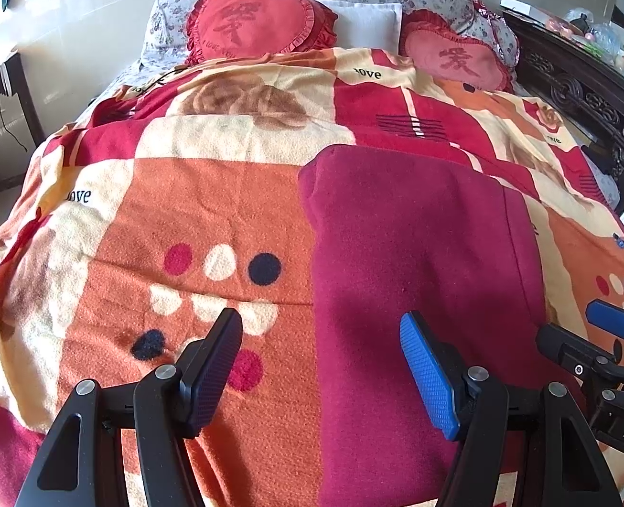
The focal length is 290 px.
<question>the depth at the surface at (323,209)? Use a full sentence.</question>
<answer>The z-distance from the camera to the surface at (323,209) is 20 centimeters.</answer>
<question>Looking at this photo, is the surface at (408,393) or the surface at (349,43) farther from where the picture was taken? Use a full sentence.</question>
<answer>Comparing the surface at (349,43) and the surface at (408,393), the more distant object is the surface at (349,43).</answer>
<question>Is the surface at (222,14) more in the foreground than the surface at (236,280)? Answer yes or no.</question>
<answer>no</answer>
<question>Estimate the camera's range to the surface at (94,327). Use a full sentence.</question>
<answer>The scene depth at the surface at (94,327) is 19 centimeters.</answer>
